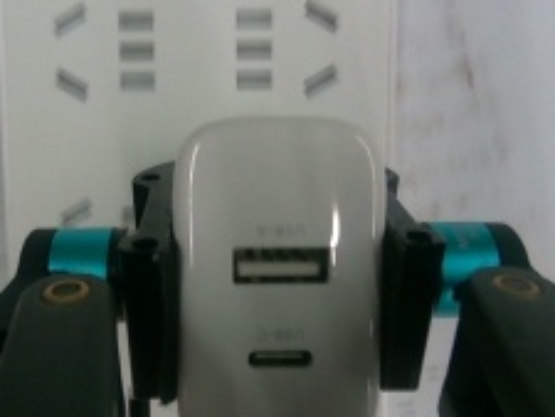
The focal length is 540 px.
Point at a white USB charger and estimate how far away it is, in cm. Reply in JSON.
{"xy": [277, 302], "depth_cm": 8.5}
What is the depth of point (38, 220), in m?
0.119
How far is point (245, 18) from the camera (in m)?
0.113
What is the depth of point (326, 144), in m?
0.089
